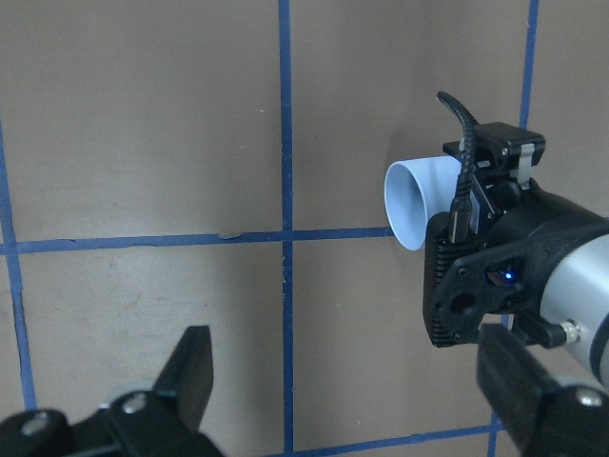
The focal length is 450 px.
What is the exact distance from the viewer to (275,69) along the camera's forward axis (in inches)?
15.37

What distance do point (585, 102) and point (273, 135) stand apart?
12.65 inches

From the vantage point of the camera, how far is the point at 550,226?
0.828ft

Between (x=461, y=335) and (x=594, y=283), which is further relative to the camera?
(x=461, y=335)

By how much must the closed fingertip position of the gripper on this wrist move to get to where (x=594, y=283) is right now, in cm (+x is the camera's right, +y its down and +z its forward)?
(13.2, -1.0, 6.7)

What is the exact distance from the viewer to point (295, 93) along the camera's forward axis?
1.304 ft

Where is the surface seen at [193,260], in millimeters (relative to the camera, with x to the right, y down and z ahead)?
(-109, 31, 409)

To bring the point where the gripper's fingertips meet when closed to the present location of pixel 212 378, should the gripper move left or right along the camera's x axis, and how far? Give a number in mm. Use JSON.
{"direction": "left", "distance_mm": 44}

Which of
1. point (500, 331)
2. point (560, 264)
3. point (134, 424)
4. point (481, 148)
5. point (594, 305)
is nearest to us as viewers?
point (134, 424)

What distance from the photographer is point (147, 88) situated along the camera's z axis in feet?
1.227

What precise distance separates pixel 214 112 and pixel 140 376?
25.5 centimetres

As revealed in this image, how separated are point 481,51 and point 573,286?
273mm

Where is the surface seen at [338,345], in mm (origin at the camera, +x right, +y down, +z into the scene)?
(26, 120, 454)

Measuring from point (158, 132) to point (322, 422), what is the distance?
331mm

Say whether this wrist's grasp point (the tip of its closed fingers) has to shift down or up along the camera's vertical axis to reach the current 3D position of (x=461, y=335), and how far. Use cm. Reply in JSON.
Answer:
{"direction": "down", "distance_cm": 2.8}

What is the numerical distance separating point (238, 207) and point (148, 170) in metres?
0.083

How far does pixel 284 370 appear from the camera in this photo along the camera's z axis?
0.448 meters

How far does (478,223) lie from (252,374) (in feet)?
0.889

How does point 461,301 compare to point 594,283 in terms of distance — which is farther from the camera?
point 461,301

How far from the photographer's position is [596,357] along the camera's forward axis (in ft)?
0.719

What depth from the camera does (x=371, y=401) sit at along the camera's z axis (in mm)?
474

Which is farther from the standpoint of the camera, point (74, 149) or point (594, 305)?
point (74, 149)

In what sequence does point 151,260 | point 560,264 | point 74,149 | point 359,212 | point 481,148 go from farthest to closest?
point 359,212 → point 151,260 → point 74,149 → point 481,148 → point 560,264

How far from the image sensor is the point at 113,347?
0.411 metres

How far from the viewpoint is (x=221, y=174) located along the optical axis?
399mm

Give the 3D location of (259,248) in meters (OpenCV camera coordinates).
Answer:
(-0.050, 0.021, 0.419)

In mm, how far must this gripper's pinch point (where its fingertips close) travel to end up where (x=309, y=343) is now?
299
